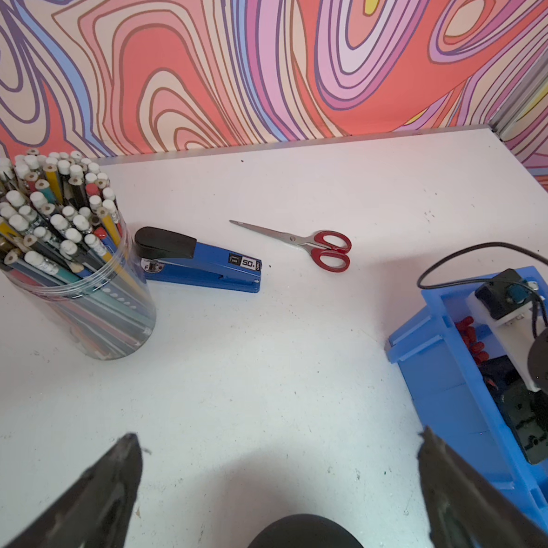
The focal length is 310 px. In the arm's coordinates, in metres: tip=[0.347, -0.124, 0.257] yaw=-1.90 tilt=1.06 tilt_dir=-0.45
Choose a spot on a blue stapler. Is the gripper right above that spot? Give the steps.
Blue stapler: at (177, 258)
Spot straight below the gripper: (224, 480)
Offset right in the picture ≈ -0.072 m
Offset up in the picture ≈ 0.199 m
Picture right, in the arm's axes = (cos(yaw), sin(yaw)) = (cos(-1.90), sin(-1.90)) = (-0.323, -0.946)
Picture up, in the arm's axes = (-sin(yaw), cos(yaw)) = (0.946, -0.323)
Move = offset right · picture right + offset up · picture up = -0.072 · (-0.323, -0.946) + 0.199 · (0.946, -0.323) = (0.212, 0.004) m
Target = tip + move = (0.347, -0.124) + (0.212, 0.004) = (0.559, -0.120) m
Length of the move = √(0.212² + 0.004²) = 0.212 m
Lined up (within 0.02 m)? 0.212 ≥ 0.02, so no
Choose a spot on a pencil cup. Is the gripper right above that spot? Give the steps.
Pencil cup: at (102, 309)
Spot straight below the gripper: (224, 480)
Offset right in the picture ≈ -0.115 m
Offset up in the picture ≈ 0.110 m
Picture right, in the arm's axes = (cos(yaw), sin(yaw)) = (cos(-1.90), sin(-1.90)) = (-0.323, -0.946)
Picture up, in the arm's axes = (-sin(yaw), cos(yaw)) = (0.946, -0.323)
Move = offset right · picture right + offset up · picture up = -0.115 · (-0.323, -0.946) + 0.110 · (0.946, -0.323) = (0.141, 0.073) m
Target = tip + move = (0.347, -0.124) + (0.141, 0.073) = (0.488, -0.051) m
Length of the move = √(0.141² + 0.073²) = 0.159 m
Lined up (within 0.02 m)? 0.159 ≥ 0.02, so no
